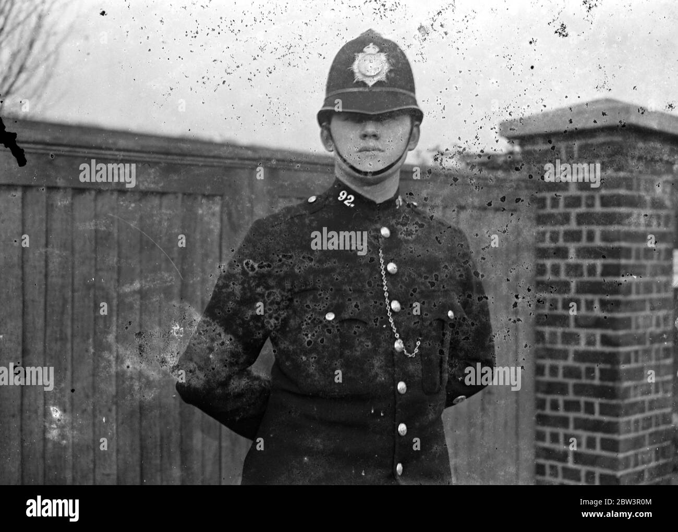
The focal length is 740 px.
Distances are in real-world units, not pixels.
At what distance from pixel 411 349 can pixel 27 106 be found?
134 cm

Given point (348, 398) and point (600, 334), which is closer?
point (348, 398)

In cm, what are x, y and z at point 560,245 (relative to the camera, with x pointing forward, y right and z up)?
(271, 81, 8)

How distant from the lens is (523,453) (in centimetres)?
279

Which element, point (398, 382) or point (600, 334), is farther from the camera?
point (600, 334)

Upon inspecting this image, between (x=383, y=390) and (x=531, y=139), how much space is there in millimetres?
1050

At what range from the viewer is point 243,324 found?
6.91 feet

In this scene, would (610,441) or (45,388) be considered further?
(610,441)

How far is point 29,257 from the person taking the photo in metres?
2.14

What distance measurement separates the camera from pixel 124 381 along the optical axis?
2221mm

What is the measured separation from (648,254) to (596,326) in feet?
1.10

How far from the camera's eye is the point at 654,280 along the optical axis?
276 centimetres

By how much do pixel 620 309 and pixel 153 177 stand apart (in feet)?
5.54

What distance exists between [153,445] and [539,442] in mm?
1450

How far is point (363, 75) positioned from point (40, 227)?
1034mm

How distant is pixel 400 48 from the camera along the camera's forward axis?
7.31ft

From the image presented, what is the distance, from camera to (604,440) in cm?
272

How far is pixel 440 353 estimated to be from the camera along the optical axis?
2166mm

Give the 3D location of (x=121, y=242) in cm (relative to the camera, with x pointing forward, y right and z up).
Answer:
(221, -65, 7)

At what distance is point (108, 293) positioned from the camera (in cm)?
220

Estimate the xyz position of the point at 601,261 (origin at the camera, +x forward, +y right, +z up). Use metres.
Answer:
(2.64, 0.94, 0.02)
